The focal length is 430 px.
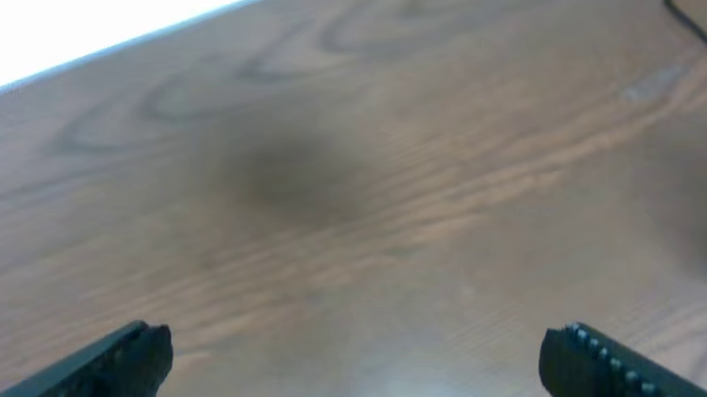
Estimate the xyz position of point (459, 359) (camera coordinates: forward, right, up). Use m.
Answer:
(0.353, 0.088, -0.135)

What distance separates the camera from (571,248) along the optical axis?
387 mm

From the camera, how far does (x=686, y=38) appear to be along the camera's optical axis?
473 mm

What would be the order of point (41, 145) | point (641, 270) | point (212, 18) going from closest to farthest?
point (641, 270) → point (41, 145) → point (212, 18)

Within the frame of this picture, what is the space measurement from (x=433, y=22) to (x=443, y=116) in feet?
0.41

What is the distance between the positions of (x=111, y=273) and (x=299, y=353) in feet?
0.60

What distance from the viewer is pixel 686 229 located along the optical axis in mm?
393

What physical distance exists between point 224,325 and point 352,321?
110 mm

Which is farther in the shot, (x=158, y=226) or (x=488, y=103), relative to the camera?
(x=488, y=103)

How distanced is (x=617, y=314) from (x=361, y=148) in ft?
0.90

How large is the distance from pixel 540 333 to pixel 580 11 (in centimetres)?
37.4

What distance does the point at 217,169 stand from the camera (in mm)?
416

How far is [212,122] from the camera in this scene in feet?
1.43

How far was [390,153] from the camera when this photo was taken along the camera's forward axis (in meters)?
0.42

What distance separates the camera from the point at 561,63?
46.1 centimetres

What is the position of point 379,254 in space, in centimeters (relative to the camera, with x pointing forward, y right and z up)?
(38.6, 2.4, -5.0)

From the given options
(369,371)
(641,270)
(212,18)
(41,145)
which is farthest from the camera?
(212,18)

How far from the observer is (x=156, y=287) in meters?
0.38

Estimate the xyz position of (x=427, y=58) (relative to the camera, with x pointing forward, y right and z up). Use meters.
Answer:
(0.464, 0.082, 0.154)

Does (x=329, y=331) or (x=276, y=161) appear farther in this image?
(x=276, y=161)

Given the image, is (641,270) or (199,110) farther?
(199,110)

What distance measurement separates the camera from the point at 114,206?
1.320ft

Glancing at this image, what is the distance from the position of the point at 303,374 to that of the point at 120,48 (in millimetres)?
397
